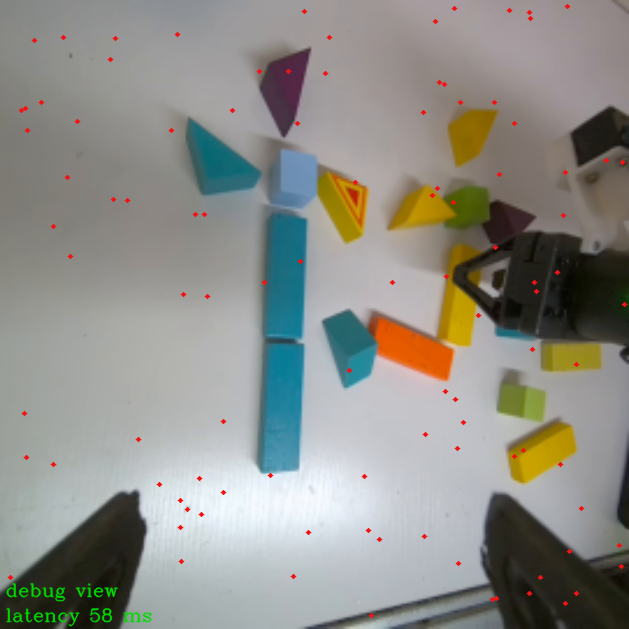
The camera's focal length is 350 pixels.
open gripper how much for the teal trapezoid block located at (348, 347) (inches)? 1.4 inches
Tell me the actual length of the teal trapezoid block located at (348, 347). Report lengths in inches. 2.2 inches
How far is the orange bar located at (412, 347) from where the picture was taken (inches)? 12.4 inches
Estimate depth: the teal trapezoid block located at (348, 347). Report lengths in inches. 11.0 inches
